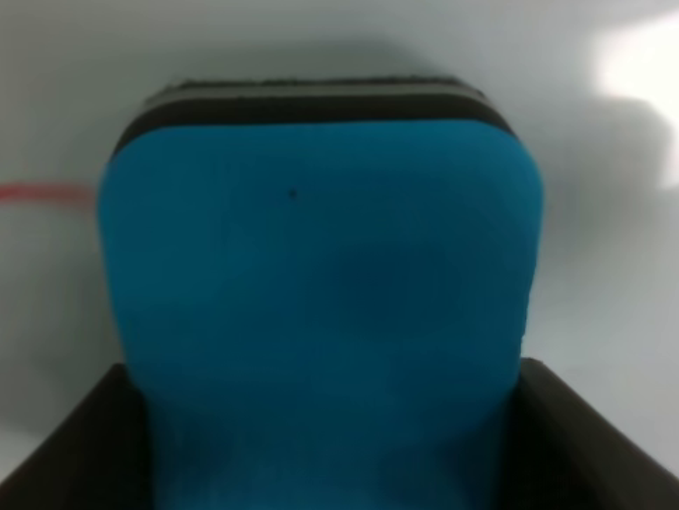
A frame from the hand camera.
Input: How much distance lies between the eraser at pixel <319, 342> and the surface at <49, 178>, point to point? No need to be exact. Don't use digits.
Output: fifty-one millimetres
Input: Estimate the camera's range to the surface at <644, 147>. No need to be exact. Don't use digits.
Output: one hundred thirty-two millimetres
Input: What's the depth of the eraser at pixel <319, 342> in this frame? No need to be exact. Don't use digits.
Output: one hundred sixteen millimetres
Input: distance from camera to the surface at <620, 457>? No need to be exact. Don't use digits.
Output: one hundred thirteen millimetres
Input: i need the depth for the surface at <622, 161>
No need to be exact. Don't use digits.
Output: one hundred thirty-three millimetres
Input: how far is the surface at <644, 147> from the surface at <622, 161> in real life
No need to be exact. Don't use digits.
Output: four millimetres
